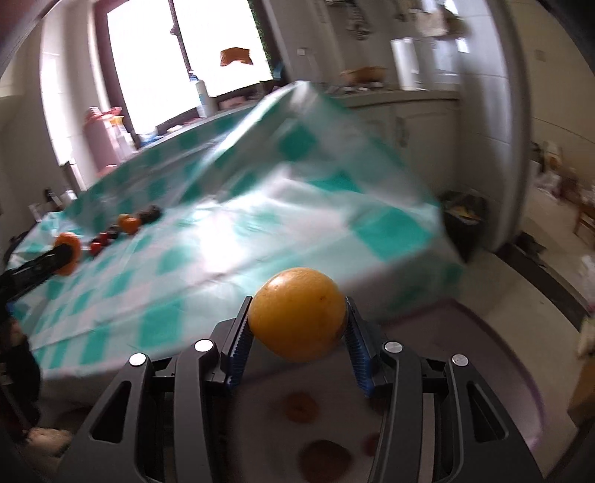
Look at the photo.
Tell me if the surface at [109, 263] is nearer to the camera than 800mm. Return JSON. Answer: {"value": true}
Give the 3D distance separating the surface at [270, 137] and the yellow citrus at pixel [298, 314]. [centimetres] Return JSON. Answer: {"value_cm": 33.7}
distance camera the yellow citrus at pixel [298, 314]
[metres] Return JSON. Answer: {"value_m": 0.086}
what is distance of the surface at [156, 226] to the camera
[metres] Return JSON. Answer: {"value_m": 0.395}
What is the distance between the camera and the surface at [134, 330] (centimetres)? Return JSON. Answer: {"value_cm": 17.3}
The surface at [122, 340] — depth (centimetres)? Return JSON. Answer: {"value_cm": 16.4}
